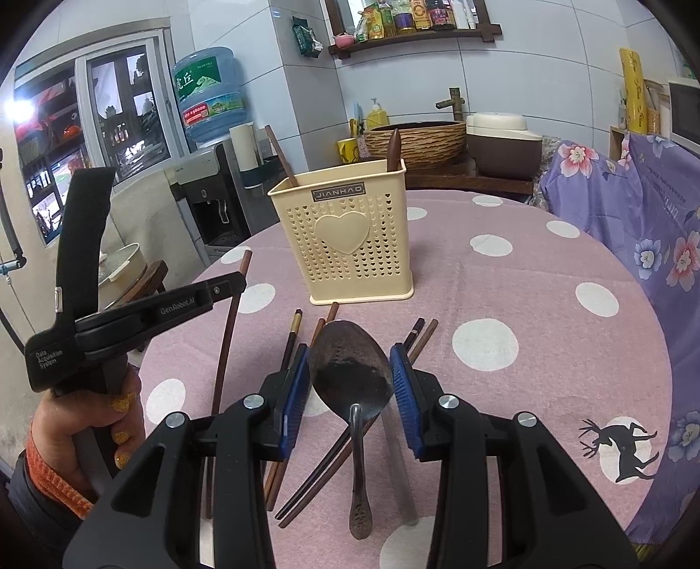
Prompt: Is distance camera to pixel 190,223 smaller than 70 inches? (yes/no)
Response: Yes

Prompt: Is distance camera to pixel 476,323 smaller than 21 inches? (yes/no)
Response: Yes

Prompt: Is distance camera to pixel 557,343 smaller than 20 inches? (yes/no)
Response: Yes

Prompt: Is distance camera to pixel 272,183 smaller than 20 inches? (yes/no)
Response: No

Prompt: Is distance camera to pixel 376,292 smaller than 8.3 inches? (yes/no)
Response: No

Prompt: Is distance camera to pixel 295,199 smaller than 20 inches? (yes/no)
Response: Yes

